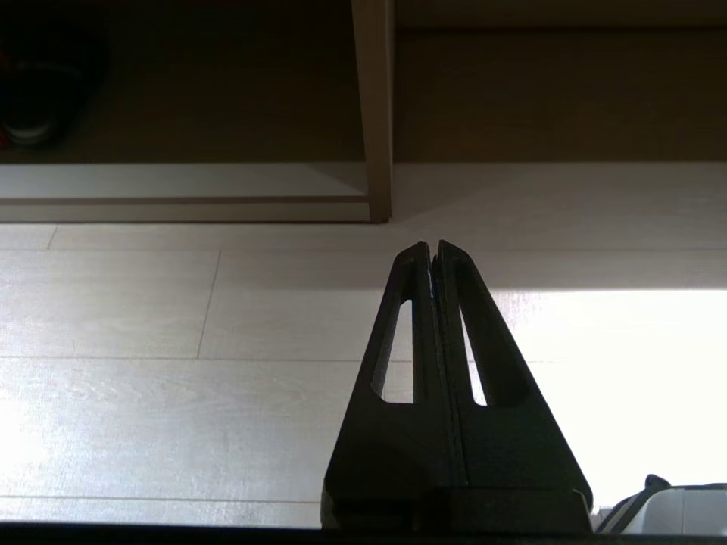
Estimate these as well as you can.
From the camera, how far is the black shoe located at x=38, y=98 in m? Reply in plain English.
Around 0.878 meters.

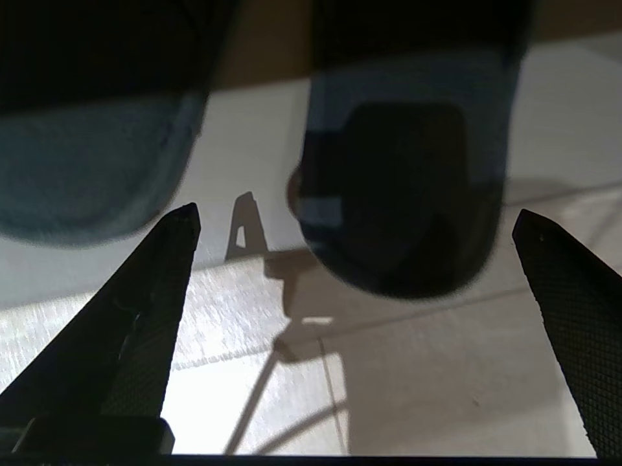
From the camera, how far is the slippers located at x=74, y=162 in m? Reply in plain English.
Around 0.175 meters.

